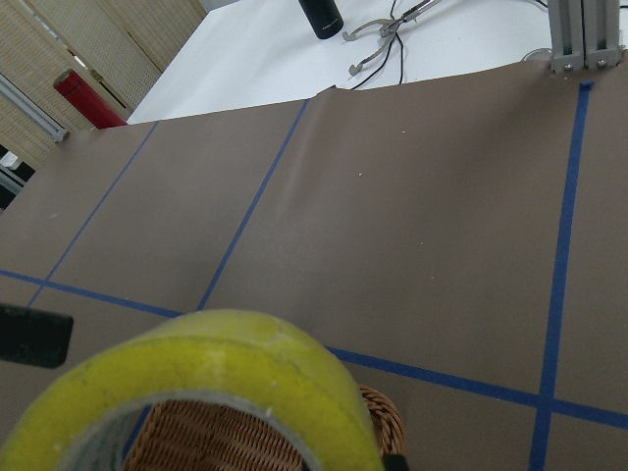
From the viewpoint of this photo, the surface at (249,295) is 55.2 cm away.
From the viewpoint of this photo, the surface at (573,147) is 45.7 cm away.
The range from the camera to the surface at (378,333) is 44.2 cm.
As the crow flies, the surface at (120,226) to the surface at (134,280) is 15.7 cm.
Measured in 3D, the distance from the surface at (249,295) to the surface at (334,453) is 45.3 cm.
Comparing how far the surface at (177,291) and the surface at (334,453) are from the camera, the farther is the surface at (177,291).
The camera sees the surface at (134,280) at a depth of 68.2 cm.
